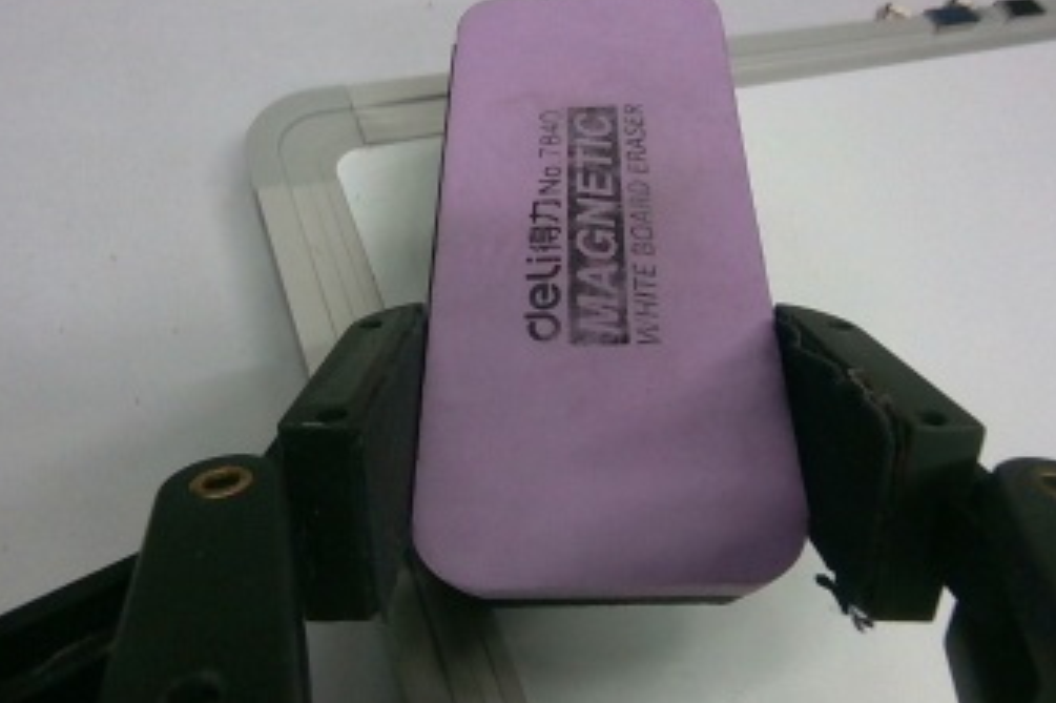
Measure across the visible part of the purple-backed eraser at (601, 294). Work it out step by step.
Actual size ≈ 4.6 cm
Edges: (433, 294), (767, 294)
Size in the image = 767 - 433 = 334 px
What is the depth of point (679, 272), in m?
0.095
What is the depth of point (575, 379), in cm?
8.9
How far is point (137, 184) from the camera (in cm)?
14.7
